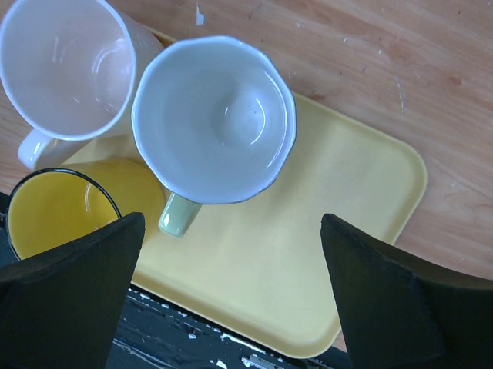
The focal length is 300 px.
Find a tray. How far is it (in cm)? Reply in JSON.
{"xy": [247, 268], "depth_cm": 28.2}
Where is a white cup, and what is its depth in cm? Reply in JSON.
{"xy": [214, 111], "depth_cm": 24.5}
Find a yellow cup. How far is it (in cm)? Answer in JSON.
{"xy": [58, 205], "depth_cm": 23.9}
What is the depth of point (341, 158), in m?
0.253
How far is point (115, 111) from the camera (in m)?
0.259
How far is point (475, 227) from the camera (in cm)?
25.4
